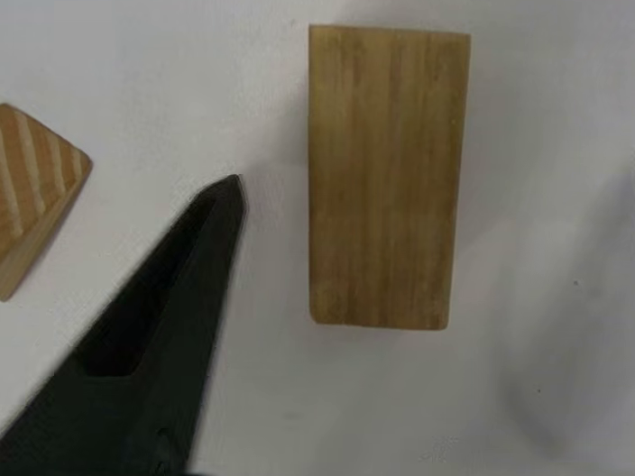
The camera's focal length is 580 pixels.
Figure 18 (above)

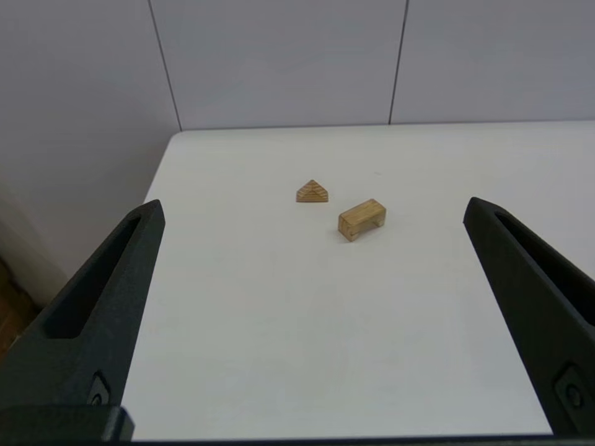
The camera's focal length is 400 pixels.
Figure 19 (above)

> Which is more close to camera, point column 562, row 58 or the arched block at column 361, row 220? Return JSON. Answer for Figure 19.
{"answer": "arched block at column 361, row 220"}
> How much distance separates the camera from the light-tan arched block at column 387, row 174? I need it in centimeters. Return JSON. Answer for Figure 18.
{"answer_cm": 11.1}
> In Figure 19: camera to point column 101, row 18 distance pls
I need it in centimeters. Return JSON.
{"answer_cm": 62.9}
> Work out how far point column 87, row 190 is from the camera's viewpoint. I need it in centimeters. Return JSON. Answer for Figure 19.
{"answer_cm": 86.8}
